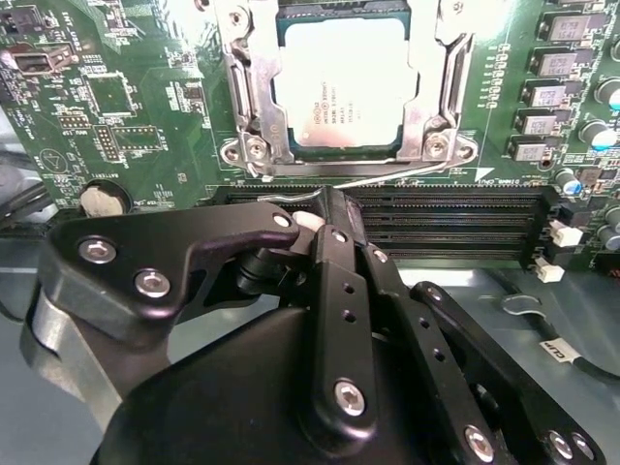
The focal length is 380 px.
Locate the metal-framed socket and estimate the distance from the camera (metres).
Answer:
(345, 83), 0.133 metres

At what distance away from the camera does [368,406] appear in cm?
6.3

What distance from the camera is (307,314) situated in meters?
0.087

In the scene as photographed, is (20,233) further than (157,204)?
Yes

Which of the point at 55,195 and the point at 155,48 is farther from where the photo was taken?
the point at 55,195

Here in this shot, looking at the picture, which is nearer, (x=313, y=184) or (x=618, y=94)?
(x=618, y=94)

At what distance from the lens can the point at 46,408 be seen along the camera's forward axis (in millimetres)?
146

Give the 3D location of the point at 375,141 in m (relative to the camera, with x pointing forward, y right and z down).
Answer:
(0.146, 0.025, -0.034)

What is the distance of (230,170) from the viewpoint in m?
0.169

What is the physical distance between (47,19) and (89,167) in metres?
0.061

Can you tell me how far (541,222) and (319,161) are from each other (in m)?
0.095

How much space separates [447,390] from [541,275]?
11.7cm

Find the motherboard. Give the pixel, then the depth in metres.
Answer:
[125, 108], 0.156 metres

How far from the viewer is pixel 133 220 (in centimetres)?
8.2

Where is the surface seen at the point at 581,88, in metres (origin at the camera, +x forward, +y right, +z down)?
(0.134, 0.096, -0.050)

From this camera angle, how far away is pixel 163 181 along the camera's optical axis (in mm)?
176

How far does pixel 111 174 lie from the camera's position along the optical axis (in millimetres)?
176

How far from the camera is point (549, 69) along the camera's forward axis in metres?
0.125

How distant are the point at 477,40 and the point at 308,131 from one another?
0.213 feet
